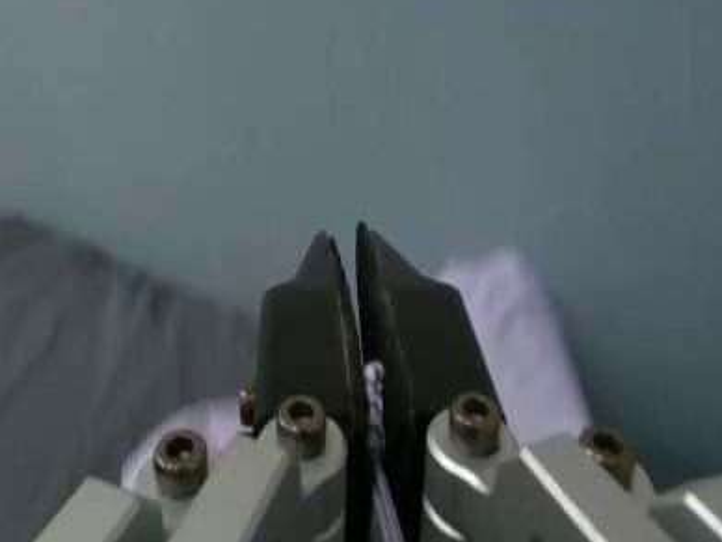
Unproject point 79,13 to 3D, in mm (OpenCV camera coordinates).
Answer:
(-337, -230, 688)

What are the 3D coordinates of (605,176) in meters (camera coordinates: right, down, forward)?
(0.178, -0.052, 0.468)

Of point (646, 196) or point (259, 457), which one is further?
point (646, 196)

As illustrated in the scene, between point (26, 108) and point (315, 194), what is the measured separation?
0.477 metres

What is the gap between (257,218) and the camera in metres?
0.660

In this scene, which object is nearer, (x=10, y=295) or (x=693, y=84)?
(x=693, y=84)

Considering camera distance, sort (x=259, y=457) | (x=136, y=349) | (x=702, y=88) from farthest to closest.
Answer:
(x=136, y=349), (x=702, y=88), (x=259, y=457)

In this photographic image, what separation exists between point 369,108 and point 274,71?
10.3cm

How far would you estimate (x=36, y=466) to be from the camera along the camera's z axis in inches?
18.55

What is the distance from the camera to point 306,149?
1.947 feet

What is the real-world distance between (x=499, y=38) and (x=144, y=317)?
0.436 meters

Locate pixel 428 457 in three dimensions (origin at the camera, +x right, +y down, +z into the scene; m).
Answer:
(0.010, 0.022, 0.095)

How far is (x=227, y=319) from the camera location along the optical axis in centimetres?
67.0

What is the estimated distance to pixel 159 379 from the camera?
57.9 cm

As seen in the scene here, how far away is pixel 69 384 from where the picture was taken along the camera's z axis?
560 millimetres

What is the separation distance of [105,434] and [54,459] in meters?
0.044

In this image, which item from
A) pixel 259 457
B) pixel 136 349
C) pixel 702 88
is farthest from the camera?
pixel 136 349

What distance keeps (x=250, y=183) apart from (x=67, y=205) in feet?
1.178

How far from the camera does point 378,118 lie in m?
0.542

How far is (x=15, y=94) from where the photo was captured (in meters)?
0.800

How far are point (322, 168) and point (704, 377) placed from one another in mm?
344

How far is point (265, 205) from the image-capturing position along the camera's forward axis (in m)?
0.648

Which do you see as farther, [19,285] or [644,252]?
[19,285]
